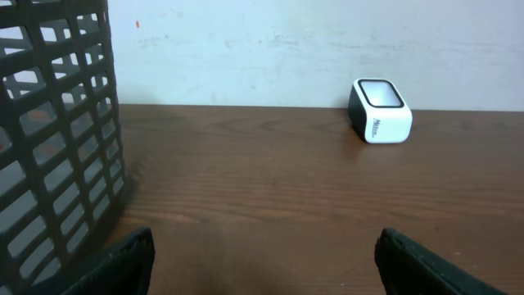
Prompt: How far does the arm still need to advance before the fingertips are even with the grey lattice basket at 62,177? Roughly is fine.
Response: About 10 centimetres, forward only.

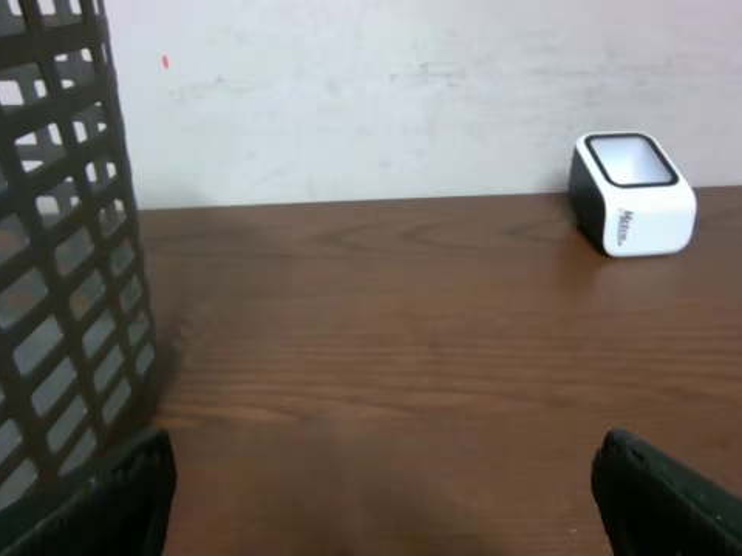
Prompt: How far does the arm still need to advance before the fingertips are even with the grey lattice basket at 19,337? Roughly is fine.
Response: About 9 centimetres, forward only.

